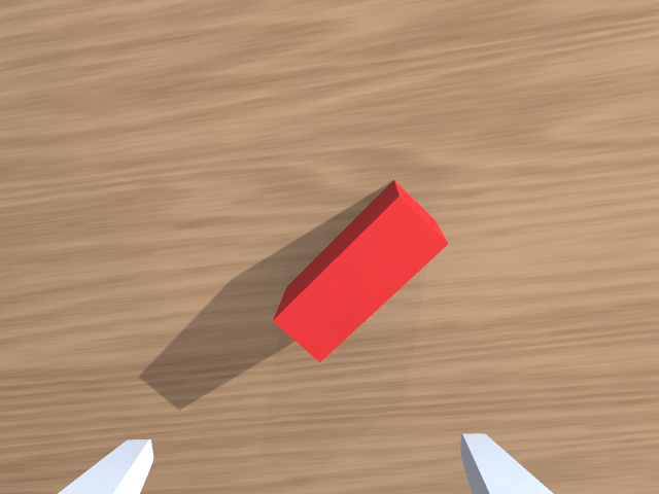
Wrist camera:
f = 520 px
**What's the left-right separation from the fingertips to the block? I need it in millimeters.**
18 mm right

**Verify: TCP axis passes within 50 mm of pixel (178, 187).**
no

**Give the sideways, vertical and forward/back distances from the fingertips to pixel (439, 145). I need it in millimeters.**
56 mm right, 66 mm up, 130 mm forward

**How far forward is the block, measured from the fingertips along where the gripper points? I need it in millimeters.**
88 mm

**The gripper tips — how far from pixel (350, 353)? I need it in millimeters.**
138 mm

